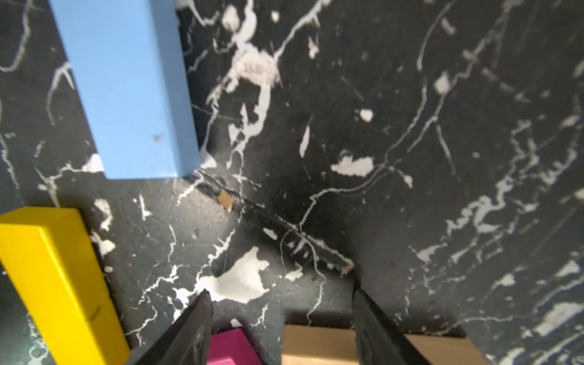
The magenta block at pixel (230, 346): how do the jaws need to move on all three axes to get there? 0.027 metres to the left, then 0.023 metres down, then 0.006 metres back.
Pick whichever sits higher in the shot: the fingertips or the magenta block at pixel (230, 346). The fingertips.
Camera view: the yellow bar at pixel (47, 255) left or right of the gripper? Left.
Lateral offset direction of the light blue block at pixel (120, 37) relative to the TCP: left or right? Left.
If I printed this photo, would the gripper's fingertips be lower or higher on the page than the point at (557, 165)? Lower.
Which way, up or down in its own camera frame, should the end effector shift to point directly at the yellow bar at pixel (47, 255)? Up.
